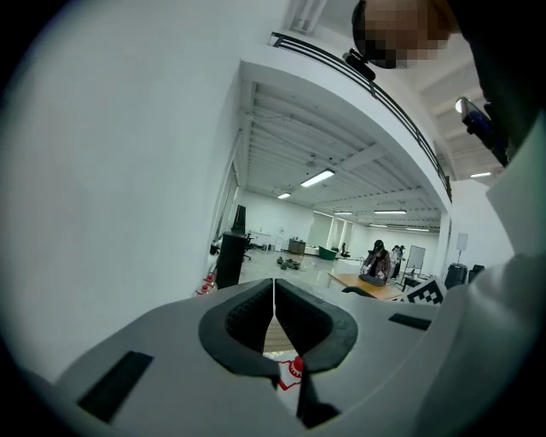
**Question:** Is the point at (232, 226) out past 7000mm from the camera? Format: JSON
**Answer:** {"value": false}

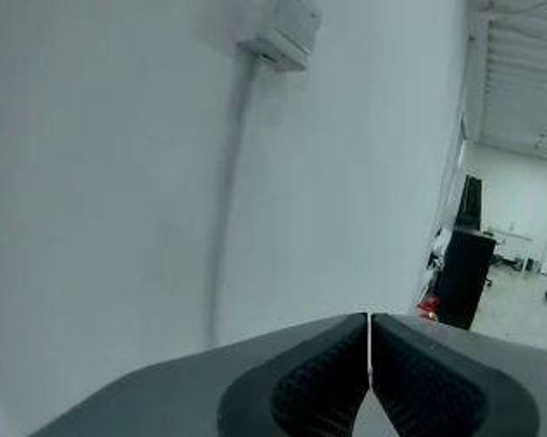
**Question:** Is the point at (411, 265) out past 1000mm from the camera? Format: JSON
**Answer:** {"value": true}

